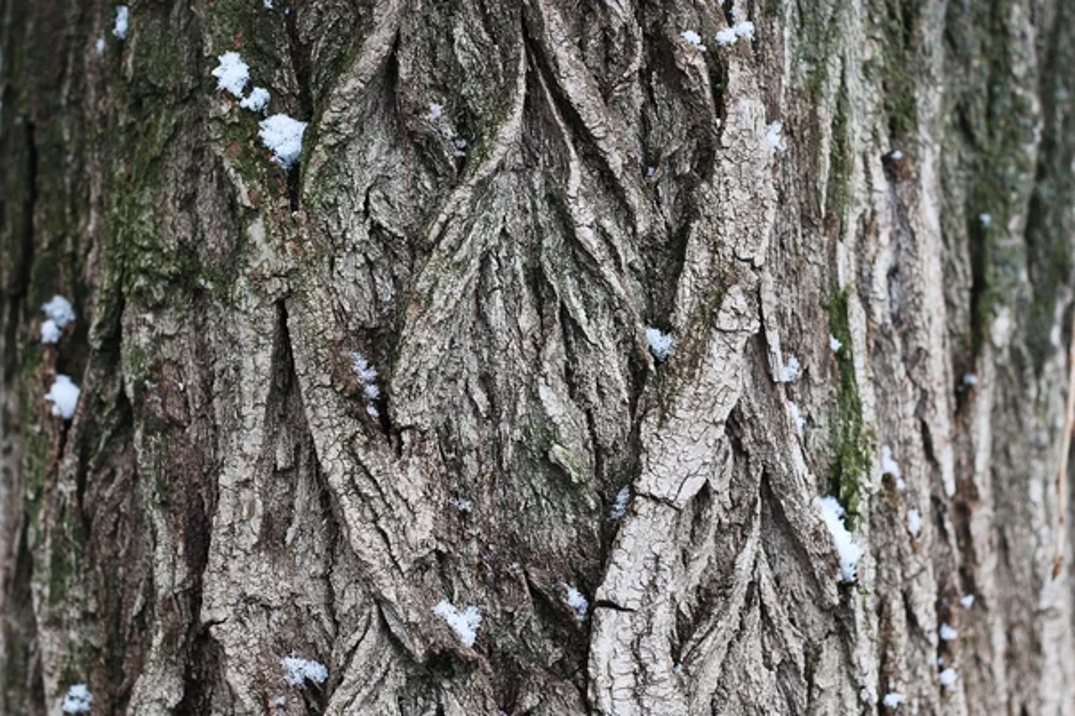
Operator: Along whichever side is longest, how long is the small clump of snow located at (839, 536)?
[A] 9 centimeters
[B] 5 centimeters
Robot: B
